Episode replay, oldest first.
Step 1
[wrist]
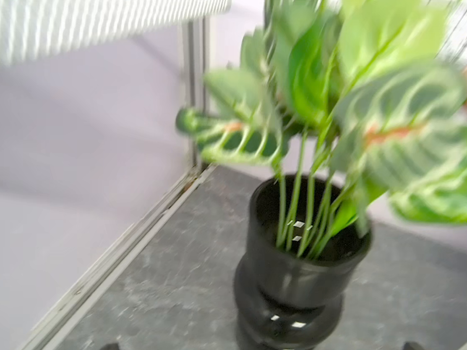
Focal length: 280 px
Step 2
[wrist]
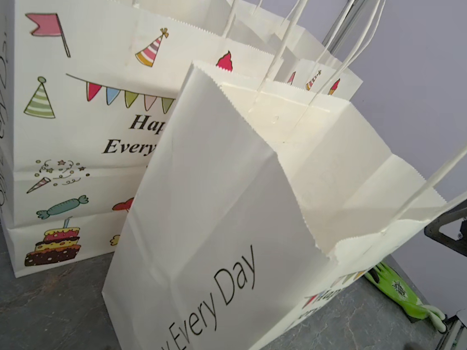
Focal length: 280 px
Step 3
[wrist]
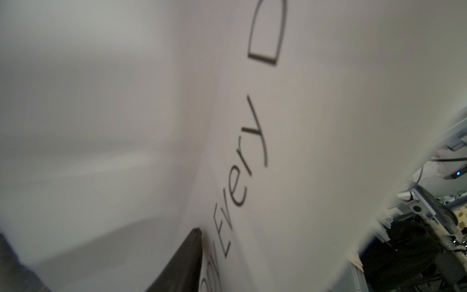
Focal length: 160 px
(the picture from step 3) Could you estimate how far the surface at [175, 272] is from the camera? 2.6 inches.
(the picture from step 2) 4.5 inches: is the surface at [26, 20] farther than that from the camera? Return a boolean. True
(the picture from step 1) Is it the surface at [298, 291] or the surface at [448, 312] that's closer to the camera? The surface at [298, 291].
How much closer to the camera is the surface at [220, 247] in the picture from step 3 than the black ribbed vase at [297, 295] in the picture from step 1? 5.0 inches.
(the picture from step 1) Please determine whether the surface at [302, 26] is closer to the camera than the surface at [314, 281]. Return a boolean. True
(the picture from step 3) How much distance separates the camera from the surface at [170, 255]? 5.5 inches.
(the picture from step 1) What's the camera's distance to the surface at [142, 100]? 16.0 inches.
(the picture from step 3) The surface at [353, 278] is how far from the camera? 26.1 inches.
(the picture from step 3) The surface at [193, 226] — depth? 4.0 inches.
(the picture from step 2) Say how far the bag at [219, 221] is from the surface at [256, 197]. 1.3 inches.
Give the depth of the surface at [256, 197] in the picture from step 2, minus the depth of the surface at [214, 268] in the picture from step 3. 2.8 inches.
